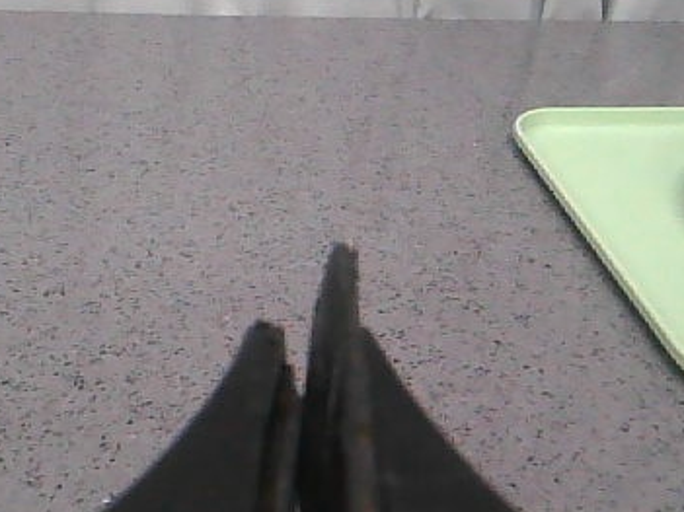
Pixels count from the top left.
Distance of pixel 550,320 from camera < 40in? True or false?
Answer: true
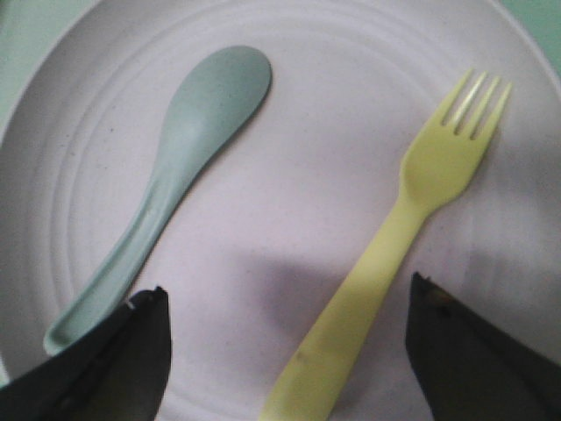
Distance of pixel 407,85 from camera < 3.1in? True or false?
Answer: false
